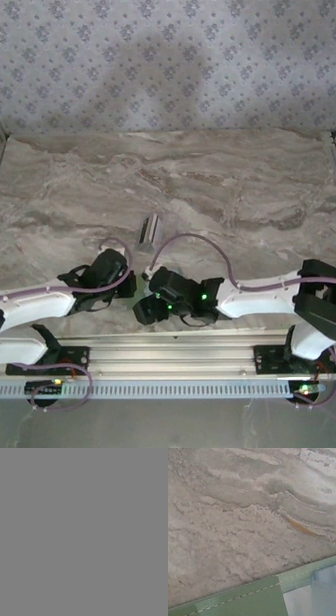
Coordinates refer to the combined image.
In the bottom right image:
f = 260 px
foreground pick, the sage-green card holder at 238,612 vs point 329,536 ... The sage-green card holder at 238,612
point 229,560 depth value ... 10 cm
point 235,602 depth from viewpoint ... 10 cm
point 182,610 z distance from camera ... 9 cm
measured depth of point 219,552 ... 10 cm
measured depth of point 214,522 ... 10 cm
